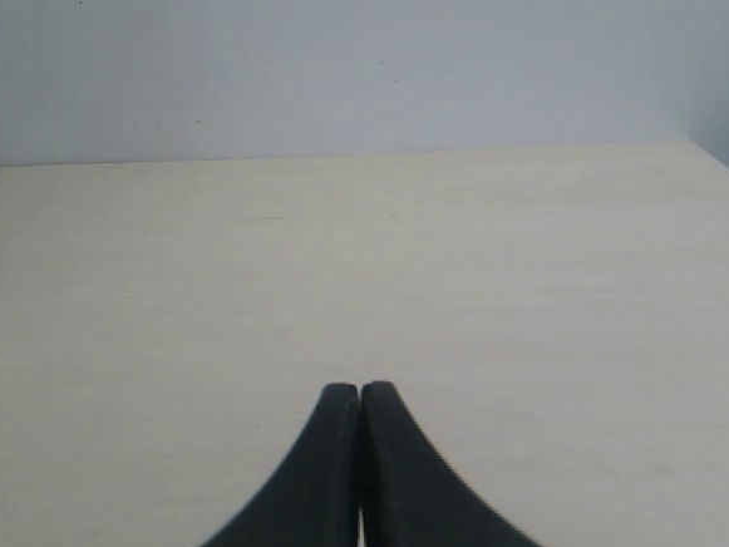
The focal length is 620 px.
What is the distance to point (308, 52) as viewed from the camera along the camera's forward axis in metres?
0.609

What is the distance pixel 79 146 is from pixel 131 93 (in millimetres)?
85

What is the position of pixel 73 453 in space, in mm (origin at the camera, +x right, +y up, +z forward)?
(-159, -98, 340)

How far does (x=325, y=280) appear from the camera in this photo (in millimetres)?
473

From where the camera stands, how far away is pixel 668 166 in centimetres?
63.3

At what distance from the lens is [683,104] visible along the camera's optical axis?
2.160 feet

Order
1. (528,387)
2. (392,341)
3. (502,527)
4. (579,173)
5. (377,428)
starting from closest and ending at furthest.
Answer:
(502,527)
(377,428)
(528,387)
(392,341)
(579,173)

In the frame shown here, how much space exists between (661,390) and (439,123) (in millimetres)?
376

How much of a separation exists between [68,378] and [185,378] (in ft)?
0.240

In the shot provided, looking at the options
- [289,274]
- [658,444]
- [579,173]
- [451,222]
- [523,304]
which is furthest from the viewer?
[579,173]

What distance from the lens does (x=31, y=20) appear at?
579 millimetres

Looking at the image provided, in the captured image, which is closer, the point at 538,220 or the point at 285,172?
the point at 538,220

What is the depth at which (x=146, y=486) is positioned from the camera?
32.2cm

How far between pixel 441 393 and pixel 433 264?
0.142 metres

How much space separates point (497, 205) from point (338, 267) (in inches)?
6.87

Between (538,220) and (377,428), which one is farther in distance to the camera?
(538,220)

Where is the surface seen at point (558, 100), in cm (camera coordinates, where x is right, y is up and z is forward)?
(20.3, 18.0, 65.0)

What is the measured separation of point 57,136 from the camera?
64.2 cm

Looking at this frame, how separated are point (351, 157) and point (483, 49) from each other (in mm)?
172

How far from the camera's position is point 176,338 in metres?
0.419

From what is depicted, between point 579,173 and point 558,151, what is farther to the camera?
point 558,151

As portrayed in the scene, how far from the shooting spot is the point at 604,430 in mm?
348

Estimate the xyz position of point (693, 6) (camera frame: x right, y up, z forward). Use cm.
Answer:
(31.7, 25.8, 60.4)
